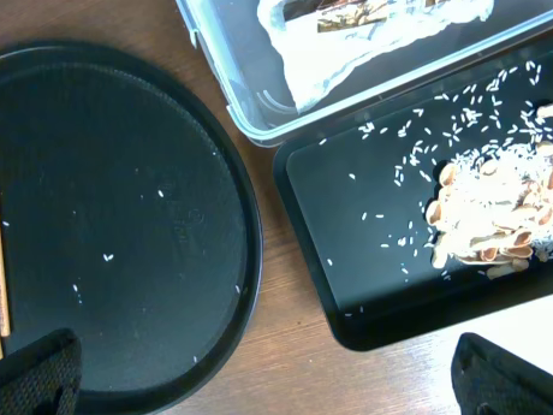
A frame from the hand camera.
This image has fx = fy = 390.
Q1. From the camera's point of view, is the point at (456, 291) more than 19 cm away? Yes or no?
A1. Yes.

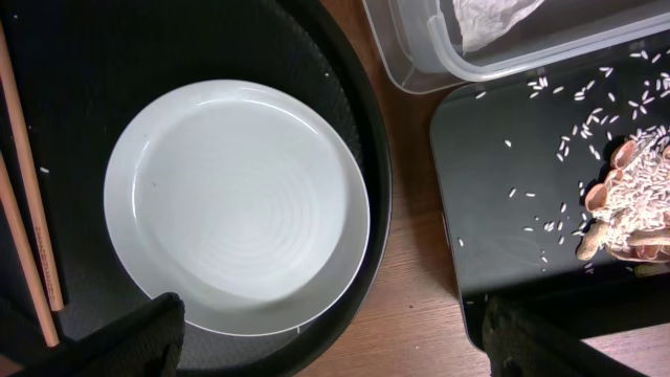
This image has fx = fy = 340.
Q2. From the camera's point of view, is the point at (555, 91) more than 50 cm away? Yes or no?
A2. No.

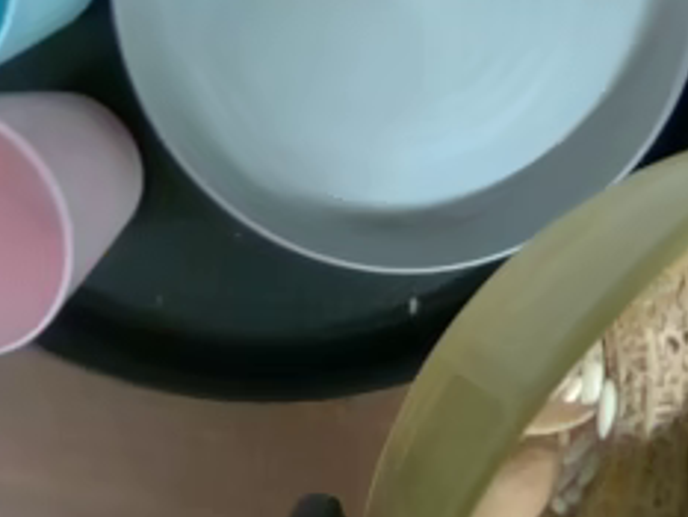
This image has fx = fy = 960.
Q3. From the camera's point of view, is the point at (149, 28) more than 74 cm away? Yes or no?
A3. No.

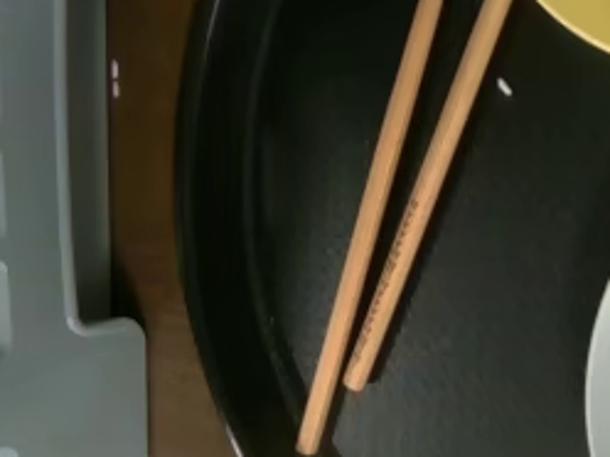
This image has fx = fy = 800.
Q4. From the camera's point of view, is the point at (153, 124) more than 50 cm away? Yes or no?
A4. No.

